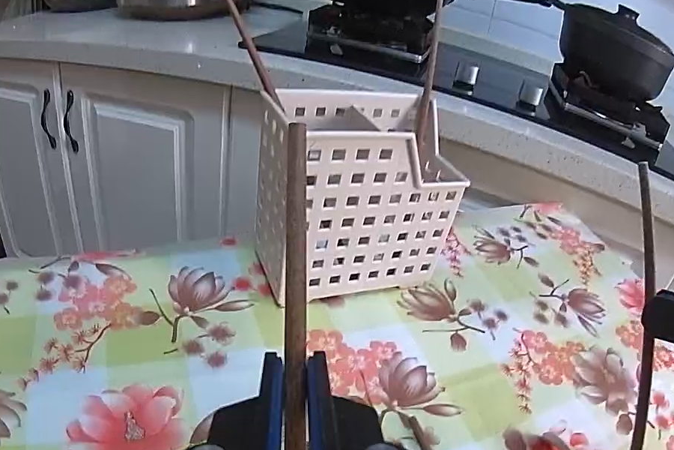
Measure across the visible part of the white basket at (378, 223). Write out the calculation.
True span ≈ 15.9 cm
Edges: (360, 291), (364, 91)
Apparent span = √((364 − 360)² + (291 − 91)²) = 200 px
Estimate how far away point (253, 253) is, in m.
0.405
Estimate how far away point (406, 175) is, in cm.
30.8
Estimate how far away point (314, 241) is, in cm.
32.1
